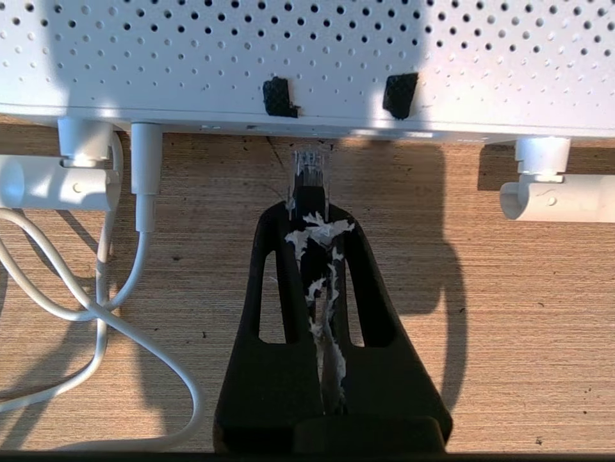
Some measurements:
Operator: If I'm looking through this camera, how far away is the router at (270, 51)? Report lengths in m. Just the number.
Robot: 0.097
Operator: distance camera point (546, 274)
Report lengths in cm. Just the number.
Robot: 15.7
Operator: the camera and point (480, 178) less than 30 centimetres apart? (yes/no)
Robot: Yes
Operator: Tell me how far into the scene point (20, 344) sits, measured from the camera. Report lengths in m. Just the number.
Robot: 0.128
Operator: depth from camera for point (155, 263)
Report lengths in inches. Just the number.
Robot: 5.2
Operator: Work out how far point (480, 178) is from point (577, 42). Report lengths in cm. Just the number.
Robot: 4.8
